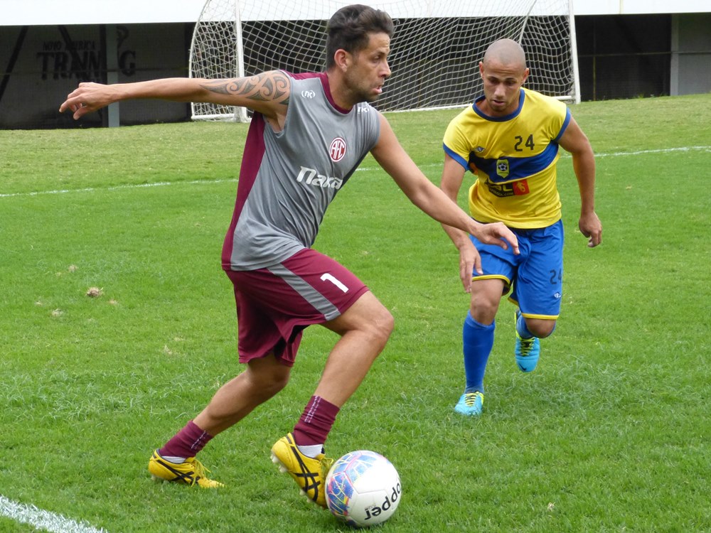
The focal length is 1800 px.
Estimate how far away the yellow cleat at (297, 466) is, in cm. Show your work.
Edges: (271, 449), (326, 505)
Real span ~ 23.3 cm
Span in the image = sqrt((326 - 271)**2 + (505 - 449)**2) = 78 px
Depth = focal length * real span / span in the image = 1800 * 23.3 / 78 = 537.7 cm
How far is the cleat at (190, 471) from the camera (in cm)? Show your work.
Edges: (148, 468), (223, 484)
Real span ~ 24.0 cm
Span in the image = sqrt((223 - 148)**2 + (484 - 468)**2) = 77 px
Depth = focal length * real span / span in the image = 1800 * 24.0 / 77 = 561.0 cm
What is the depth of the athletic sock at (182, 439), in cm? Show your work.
Edges: (161, 456), (195, 423)
Real span ~ 14.6 cm
Span in the image = sqrt((195 - 161)**2 + (456 - 423)**2) = 47 px
Depth = focal length * real span / span in the image = 1800 * 14.6 / 47 = 559.1 cm
